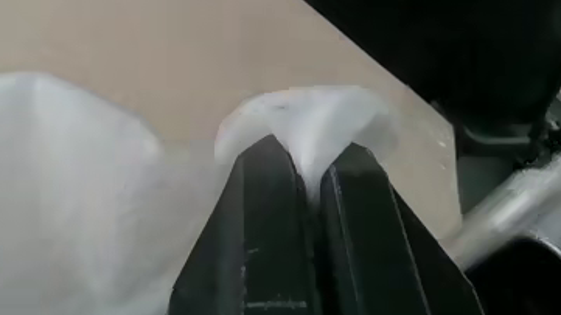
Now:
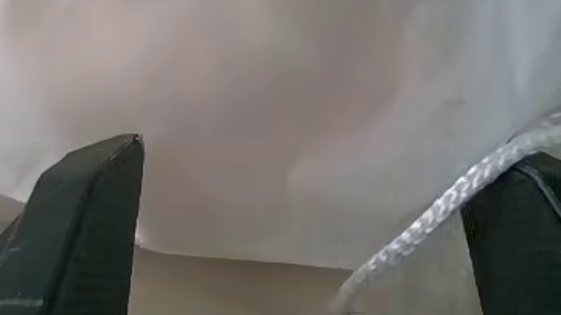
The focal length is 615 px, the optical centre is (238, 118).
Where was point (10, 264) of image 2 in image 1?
on the gripper
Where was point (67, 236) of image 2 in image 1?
on the gripper
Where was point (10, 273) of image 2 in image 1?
on the gripper
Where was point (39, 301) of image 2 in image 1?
on the gripper
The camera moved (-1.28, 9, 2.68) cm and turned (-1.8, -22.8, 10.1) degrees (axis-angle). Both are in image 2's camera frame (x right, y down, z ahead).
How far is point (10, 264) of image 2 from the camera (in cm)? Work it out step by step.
Same point in image 1: it moves with the camera, so can't triangulate
Depth ≈ 6.6 cm
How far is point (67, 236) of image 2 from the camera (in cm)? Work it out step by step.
Same point in image 1: it moves with the camera, so can't triangulate
Depth ≈ 6.8 cm
